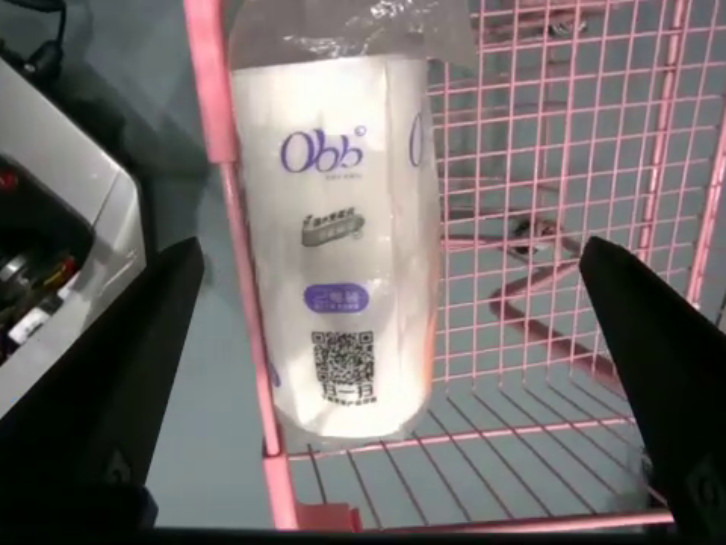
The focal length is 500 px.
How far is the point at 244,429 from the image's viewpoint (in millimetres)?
1082

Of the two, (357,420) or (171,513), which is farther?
(171,513)

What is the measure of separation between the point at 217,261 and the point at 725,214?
4.066ft

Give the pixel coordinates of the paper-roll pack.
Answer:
[339,227]

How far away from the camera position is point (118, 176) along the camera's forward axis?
0.62m

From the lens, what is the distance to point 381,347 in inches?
8.23

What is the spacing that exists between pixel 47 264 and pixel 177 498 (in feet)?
2.26

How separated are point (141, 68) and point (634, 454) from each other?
1.54 meters

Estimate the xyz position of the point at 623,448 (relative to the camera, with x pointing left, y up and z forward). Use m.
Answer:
(-0.730, -0.494, 1.403)

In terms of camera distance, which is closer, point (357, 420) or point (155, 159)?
point (357, 420)

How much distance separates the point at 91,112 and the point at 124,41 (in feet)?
0.39

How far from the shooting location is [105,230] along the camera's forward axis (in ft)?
2.11

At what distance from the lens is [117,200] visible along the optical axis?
0.63m

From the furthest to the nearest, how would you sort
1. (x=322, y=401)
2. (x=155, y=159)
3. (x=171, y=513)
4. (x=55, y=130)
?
(x=171, y=513) > (x=155, y=159) > (x=55, y=130) > (x=322, y=401)

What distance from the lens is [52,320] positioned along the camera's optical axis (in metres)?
0.69

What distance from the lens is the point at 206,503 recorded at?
3.829 feet

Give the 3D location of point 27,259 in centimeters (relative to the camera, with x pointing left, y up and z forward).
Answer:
(48.5, 1.9, 70.4)

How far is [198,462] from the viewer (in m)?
1.11
